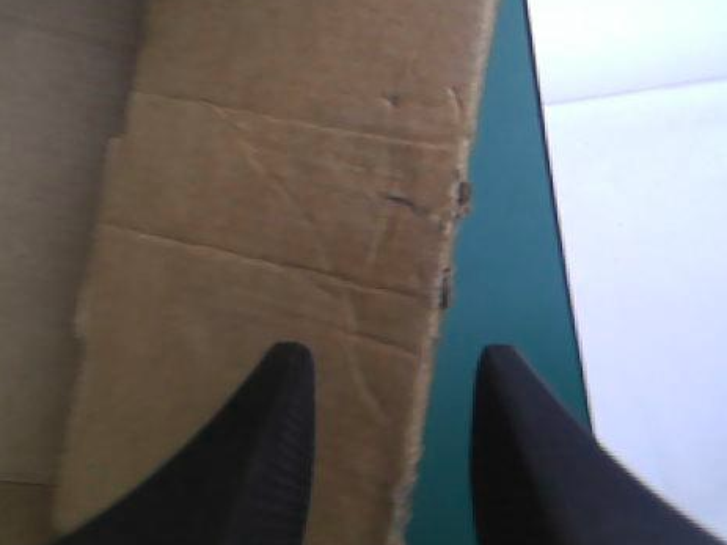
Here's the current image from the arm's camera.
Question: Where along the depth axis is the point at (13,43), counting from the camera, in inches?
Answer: 9.9

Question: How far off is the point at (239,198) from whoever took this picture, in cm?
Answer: 20.8

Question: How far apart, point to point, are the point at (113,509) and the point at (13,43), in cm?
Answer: 21.9

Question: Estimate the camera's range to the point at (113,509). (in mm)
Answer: 78

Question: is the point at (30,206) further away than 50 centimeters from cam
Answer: No

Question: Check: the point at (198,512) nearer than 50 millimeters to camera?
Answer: No

